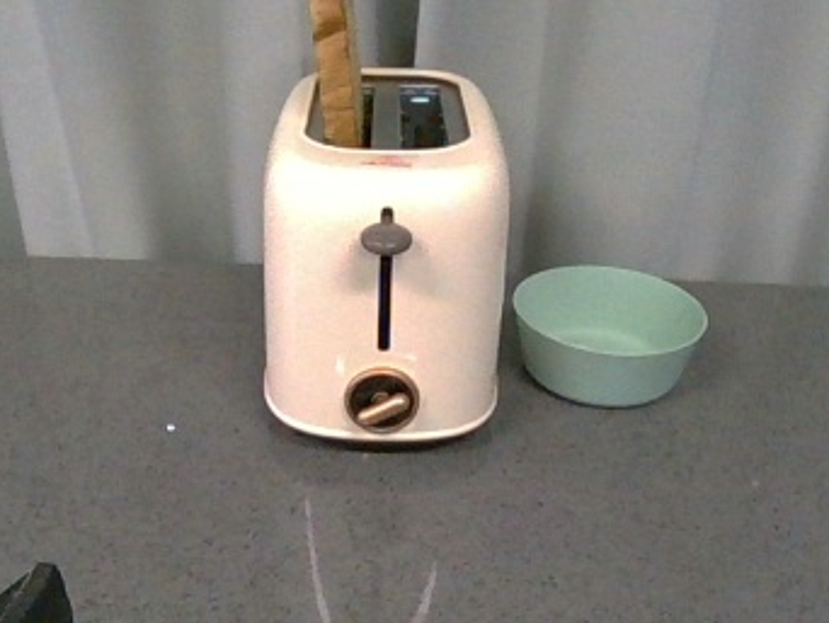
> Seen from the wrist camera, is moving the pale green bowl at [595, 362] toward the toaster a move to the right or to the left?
left
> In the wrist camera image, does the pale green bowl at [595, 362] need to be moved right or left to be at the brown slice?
left
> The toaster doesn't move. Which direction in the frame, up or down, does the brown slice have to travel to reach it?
down
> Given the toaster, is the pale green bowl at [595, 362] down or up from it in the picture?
down
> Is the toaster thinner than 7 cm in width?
no
